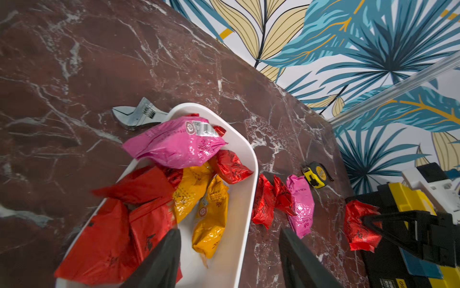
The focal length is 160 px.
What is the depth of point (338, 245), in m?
0.45
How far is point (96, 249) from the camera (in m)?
0.12
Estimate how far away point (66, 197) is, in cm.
17.6
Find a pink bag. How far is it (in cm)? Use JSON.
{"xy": [174, 147], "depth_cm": 15.6}
